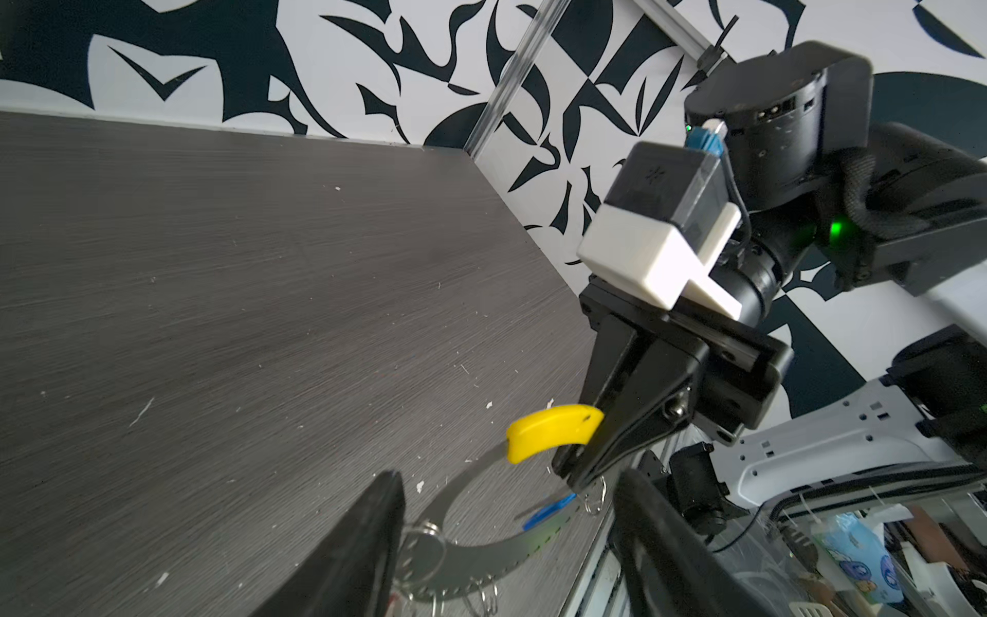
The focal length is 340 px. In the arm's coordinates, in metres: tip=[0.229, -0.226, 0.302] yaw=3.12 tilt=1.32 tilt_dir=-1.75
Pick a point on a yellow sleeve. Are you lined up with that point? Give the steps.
Yellow sleeve: pixel (550, 430)
Spot straight below the gripper: (434, 536)
Gap right in the image ≈ 0.032 m
Gap up in the image ≈ 0.033 m
Image right, in the arm's axes = (cos(yaw), sin(yaw)) = (cos(3.12), sin(3.12)) = (-1.000, 0.022)
Image up, in the arm's axes = (-sin(yaw), cos(yaw)) = (-0.022, -1.000)
Move = gap right × image right + gap up × image up = 0.032 × (-1.000, 0.022) + 0.033 × (-0.022, -1.000) = (-0.033, -0.032) m
New position = tip + move = (0.229, -0.226) + (-0.033, -0.032) = (0.196, -0.258) m
Length of the move = √((-0.033)² + (-0.032)²) = 0.046 m
Lined up (within 0.02 m)? 0.046 ≥ 0.02, so no
